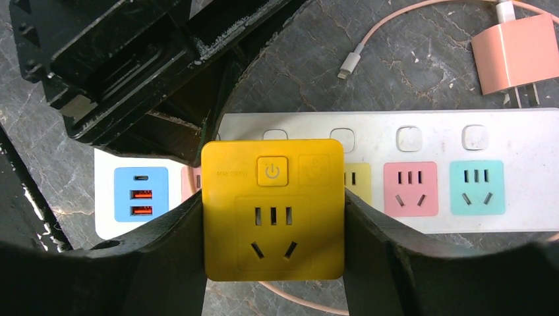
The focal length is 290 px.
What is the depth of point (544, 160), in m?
0.176
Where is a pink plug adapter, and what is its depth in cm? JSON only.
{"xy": [515, 46], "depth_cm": 18.2}
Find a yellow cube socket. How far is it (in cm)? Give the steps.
Position in the image: (272, 180)
Opposite edges: (272, 140), (274, 280)
Size in pixels = √((274 - 272)² + (280 - 140)²) = 140 px
True size ≈ 5.7 cm
Distance = focal length × true size / size in pixels = 290 × 5.7 / 140 = 11.8 cm
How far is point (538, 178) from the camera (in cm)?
17.6
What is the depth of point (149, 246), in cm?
7.4
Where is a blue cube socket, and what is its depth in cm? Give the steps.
Position in the image: (140, 182)
Opposite edges: (114, 194), (168, 194)
Size in pixels = 168 - 114 = 54 px
True size ≈ 3.4 cm
Distance = focal length × true size / size in pixels = 290 × 3.4 / 54 = 18.3 cm
